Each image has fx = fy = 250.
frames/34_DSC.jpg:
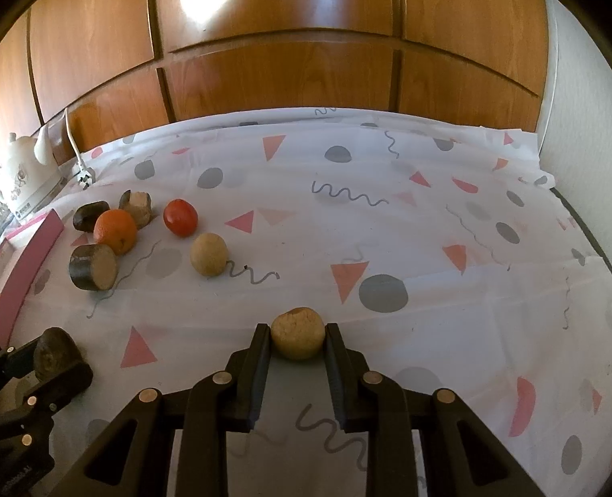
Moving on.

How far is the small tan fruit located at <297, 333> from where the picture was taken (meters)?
0.105 meters
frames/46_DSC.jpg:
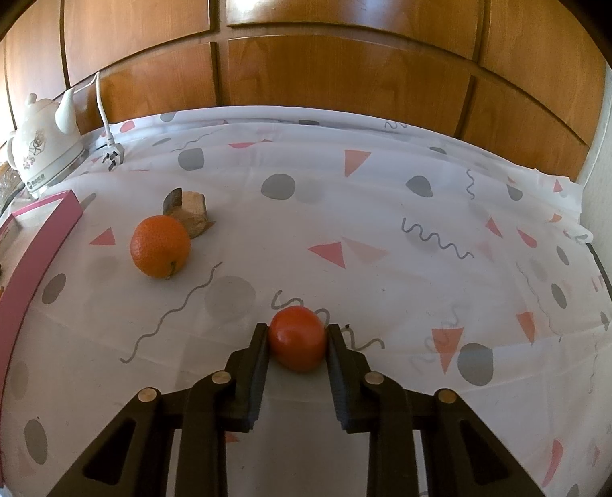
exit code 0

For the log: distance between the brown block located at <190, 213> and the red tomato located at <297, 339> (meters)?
0.110 meters
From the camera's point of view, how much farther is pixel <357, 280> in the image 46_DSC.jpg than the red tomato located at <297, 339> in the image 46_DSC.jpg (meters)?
0.052 meters
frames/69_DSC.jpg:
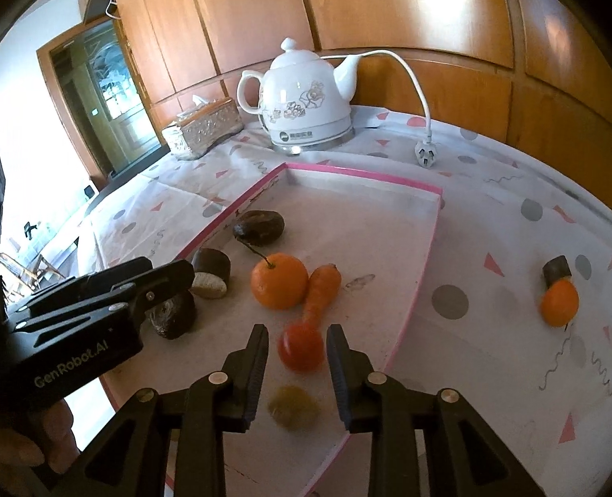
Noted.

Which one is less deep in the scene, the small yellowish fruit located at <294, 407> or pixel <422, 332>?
The small yellowish fruit located at <294, 407>
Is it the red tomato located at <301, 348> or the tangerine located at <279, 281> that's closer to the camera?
The red tomato
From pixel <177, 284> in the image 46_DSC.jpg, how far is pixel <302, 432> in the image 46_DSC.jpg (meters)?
0.111 meters
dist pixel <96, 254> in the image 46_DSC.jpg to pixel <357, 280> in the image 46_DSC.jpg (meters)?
0.197 meters
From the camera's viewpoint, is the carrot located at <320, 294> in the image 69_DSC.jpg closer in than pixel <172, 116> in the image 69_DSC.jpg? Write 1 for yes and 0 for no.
1
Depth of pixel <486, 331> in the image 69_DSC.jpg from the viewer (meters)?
0.135 meters
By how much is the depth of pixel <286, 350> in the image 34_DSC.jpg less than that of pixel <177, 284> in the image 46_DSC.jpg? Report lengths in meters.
0.033 meters
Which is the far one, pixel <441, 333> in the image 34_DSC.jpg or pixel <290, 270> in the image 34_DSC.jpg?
Pixel <290, 270> in the image 34_DSC.jpg
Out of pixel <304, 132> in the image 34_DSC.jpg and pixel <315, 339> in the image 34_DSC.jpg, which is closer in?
Pixel <315, 339> in the image 34_DSC.jpg
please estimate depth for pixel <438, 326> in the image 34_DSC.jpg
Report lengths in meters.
0.120 meters
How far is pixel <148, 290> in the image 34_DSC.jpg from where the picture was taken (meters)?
0.141 meters
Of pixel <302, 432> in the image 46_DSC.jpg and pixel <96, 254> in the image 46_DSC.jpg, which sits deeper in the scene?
Pixel <96, 254> in the image 46_DSC.jpg
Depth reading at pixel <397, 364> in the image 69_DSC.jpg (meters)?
0.135 meters
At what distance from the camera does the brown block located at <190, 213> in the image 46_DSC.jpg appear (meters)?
0.152 meters
